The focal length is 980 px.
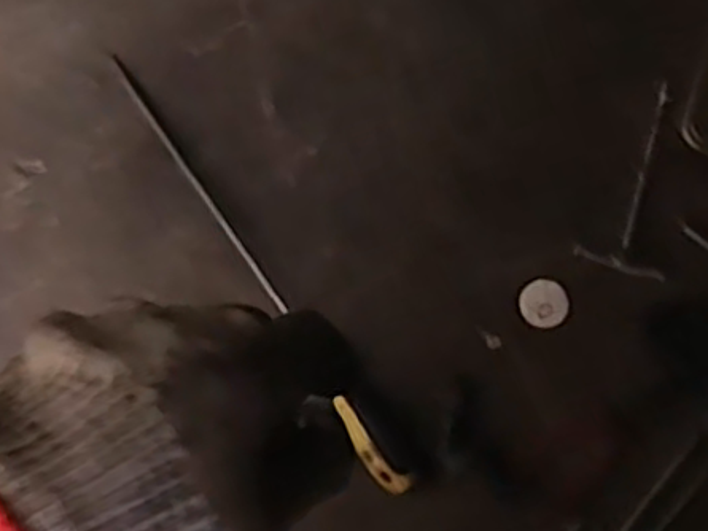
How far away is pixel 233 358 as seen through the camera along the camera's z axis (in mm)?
273

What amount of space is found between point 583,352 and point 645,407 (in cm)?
5.8

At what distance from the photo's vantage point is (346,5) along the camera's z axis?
807 mm

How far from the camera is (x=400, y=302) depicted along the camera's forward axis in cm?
76.1

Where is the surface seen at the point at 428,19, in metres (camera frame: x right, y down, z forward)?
(0.062, -0.203, 0.800)

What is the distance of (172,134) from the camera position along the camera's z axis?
77.6 centimetres

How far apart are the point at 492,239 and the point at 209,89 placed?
0.26 m

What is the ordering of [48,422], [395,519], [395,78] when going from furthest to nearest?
[395,78] > [395,519] > [48,422]

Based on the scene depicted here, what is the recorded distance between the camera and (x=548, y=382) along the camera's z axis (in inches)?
29.48

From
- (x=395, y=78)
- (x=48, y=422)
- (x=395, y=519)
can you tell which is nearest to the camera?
(x=48, y=422)

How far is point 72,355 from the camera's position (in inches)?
10.55

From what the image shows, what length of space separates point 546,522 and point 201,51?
450 millimetres

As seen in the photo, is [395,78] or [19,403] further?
[395,78]

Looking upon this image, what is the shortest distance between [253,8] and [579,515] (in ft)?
1.54

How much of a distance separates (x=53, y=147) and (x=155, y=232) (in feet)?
0.36

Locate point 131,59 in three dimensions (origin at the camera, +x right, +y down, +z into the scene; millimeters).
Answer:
(-183, -169, 790)

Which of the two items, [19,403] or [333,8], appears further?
[333,8]

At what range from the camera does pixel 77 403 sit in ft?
0.83

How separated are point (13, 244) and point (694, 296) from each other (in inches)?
20.52

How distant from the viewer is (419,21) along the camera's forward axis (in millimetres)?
800

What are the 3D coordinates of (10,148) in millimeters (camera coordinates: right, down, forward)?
(-275, -94, 774)

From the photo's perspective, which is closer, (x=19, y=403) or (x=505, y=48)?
(x=19, y=403)

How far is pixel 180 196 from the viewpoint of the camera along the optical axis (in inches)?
30.02
